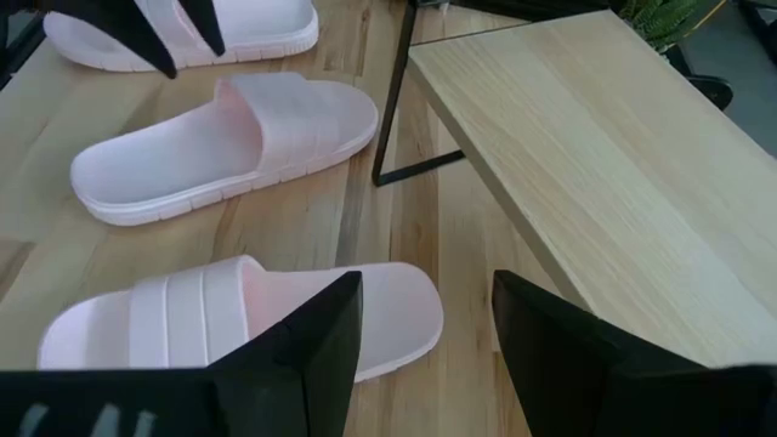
What's the left-right and up-down distance between where the gripper is pointing and the wide strap at (289,108)?
A. right 3.9 inches / down 1.1 inches B. right 3.9 inches / up 1.1 inches C. left 3.9 inches / up 1.1 inches D. left 3.9 inches / down 1.1 inches
Answer: C
How far should I advance the hand so its fingertips are level with the wide strap at (289,108)?
A. 9.4 inches B. 18.8 inches
Answer: A
